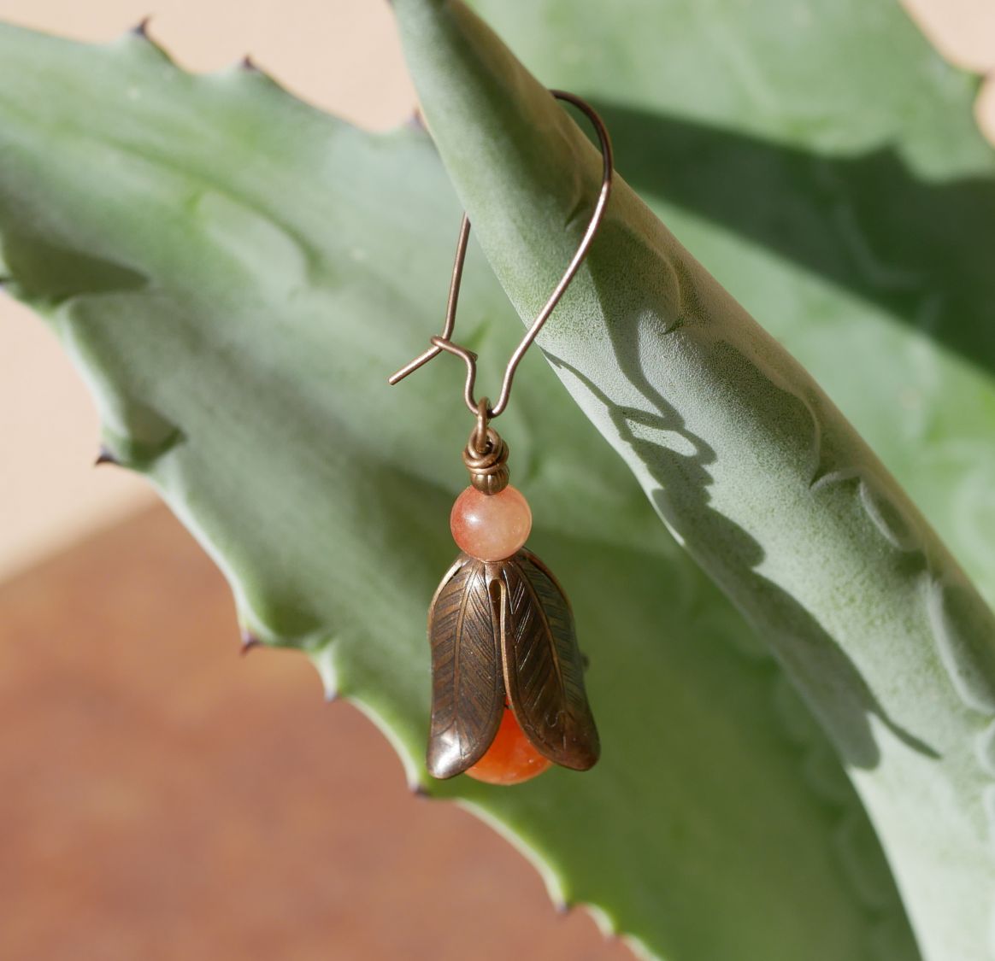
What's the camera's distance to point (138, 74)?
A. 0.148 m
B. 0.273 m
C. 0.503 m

A

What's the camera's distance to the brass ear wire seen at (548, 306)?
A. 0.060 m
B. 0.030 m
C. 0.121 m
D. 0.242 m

C

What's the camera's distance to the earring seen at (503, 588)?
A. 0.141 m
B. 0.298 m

A

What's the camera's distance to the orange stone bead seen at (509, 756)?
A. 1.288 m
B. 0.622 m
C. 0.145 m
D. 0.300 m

C

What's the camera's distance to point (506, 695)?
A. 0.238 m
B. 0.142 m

B

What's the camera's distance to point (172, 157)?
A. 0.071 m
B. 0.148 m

B

